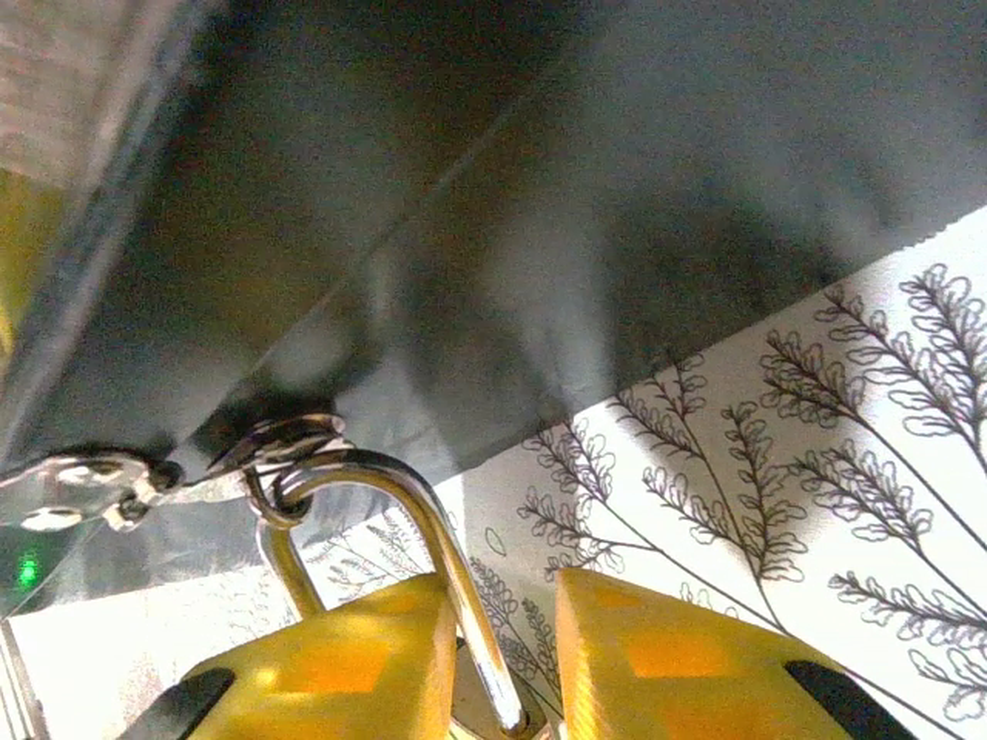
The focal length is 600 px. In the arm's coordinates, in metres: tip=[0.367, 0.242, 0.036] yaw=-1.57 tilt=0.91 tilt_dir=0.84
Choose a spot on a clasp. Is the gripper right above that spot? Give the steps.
Clasp: pixel (93, 470)
Going straight down, the gripper lands at: (589, 574)
Error right in the image ≈ -0.013 m
Error up in the image ≈ 0.022 m
Image right, in the arm's axes = (cos(yaw), sin(yaw)) = (cos(-1.57), sin(-1.57)) = (0.001, -1.000)
Image up, in the arm's axes = (-sin(yaw), cos(yaw)) = (1.000, 0.001)
Move = error right × image right + error up × image up = -0.013 × (0.001, -1.000) + 0.022 × (1.000, 0.001) = (0.022, 0.013) m
Goal = tip + move = (0.367, 0.242) + (0.022, 0.013) = (0.389, 0.255) m
Length of the move = √(0.022² + 0.013²) = 0.026 m
Lined up (within 0.02 m)? 0.026 ≥ 0.02, so no
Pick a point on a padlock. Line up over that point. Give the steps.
Padlock: pixel (444, 563)
Going straight down, the gripper lands at: (589, 574)
Error right in the image ≈ -0.003 m
Error up in the image ≈ 0.006 m
Image right, in the arm's axes = (cos(yaw), sin(yaw)) = (cos(-1.57), sin(-1.57)) = (0.001, -1.000)
Image up, in the arm's axes = (-sin(yaw), cos(yaw)) = (1.000, 0.001)
Move = error right × image right + error up × image up = -0.003 × (0.001, -1.000) + 0.006 × (1.000, 0.001) = (0.006, 0.003) m
Goal = tip + move = (0.367, 0.242) + (0.006, 0.003) = (0.373, 0.245) m
Length of the move = √(0.006² + 0.003²) = 0.007 m
Already lined up (within 0.02 m)? 0.007 < 0.02, so yes
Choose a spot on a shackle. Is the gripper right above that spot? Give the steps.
Shackle: pixel (358, 464)
Going straight down, the gripper lands at: (589, 574)
Error right in the image ≈ -0.006 m
Error up in the image ≈ 0.021 m
Image right, in the arm's axes = (cos(yaw), sin(yaw)) = (cos(-1.57), sin(-1.57)) = (0.001, -1.000)
Image up, in the arm's axes = (-sin(yaw), cos(yaw)) = (1.000, 0.001)
Move = error right × image right + error up × image up = -0.006 × (0.001, -1.000) + 0.021 × (1.000, 0.001) = (0.021, 0.006) m
Goal = tip + move = (0.367, 0.242) + (0.021, 0.006) = (0.388, 0.248) m
Length of the move = √(0.021² + 0.006²) = 0.022 m
Lined up (within 0.02 m)? 0.022 ≥ 0.02, so no
